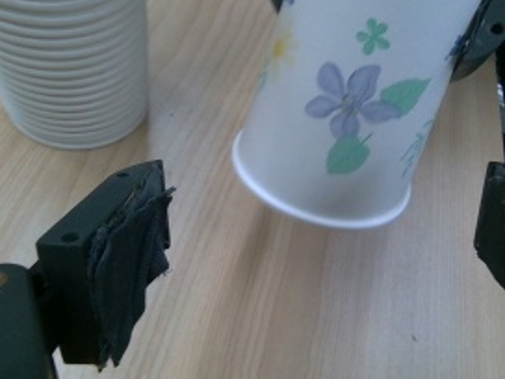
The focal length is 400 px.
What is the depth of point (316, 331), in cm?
19.2
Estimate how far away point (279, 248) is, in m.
0.209
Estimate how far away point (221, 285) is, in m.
0.192
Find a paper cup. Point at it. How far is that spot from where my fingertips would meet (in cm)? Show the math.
Where the fingertips would meet: at (316, 205), depth ≈ 11.4 cm
Paper cup: at (375, 13), depth ≈ 10.0 cm
Forward = object depth − fingertip depth = 10.0 − 11.4 = -1.4 cm
Right of the fingertips ≈ 1.4 cm
Down from the fingertips ≈ -4.8 cm
Total distance = √(forward² + right² + down²) = √((-1.4)² + 1.4² + (-4.8)²) = 5.2 cm
